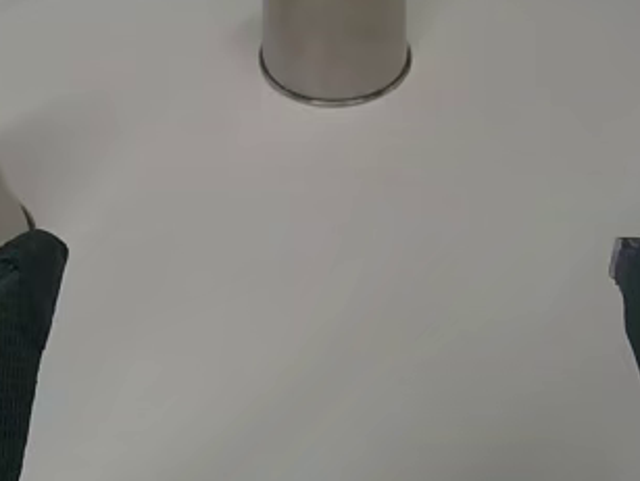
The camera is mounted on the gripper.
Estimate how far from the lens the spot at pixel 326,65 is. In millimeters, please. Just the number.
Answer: 299
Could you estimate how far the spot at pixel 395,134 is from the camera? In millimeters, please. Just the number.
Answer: 301
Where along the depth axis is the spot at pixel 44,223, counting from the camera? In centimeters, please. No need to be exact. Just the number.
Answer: 28
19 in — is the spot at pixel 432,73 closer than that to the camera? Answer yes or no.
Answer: yes
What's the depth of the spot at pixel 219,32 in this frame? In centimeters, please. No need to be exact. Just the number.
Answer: 34
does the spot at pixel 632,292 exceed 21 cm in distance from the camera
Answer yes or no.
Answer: no
